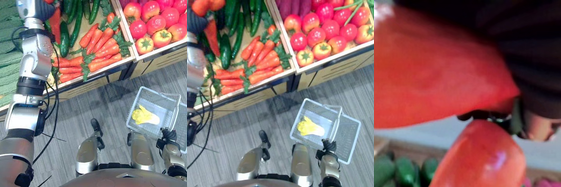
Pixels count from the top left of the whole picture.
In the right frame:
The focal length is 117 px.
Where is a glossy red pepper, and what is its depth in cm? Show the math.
Location: (415, 70)
Opposite edges: (428, 18), (428, 121)
Size in pixels = 121 - 18 = 103 px
Physical size ≈ 5.9 cm
Depth = focal length · physical size / size in pixels = 117 · 5.9 / 103 = 6.7 cm
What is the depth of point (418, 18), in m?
0.061
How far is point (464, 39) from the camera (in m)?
0.066
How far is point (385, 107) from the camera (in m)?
0.065
